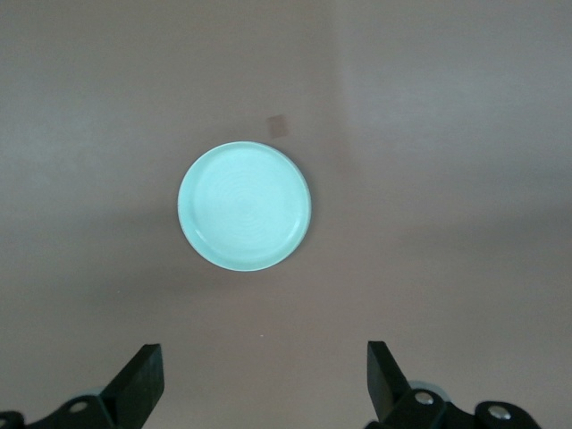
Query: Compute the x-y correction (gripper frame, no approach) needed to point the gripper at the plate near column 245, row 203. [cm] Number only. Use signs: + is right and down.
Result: -5.3, -5.4
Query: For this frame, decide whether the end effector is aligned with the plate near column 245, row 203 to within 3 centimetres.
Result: no
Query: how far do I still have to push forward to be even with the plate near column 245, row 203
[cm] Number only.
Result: 34.4
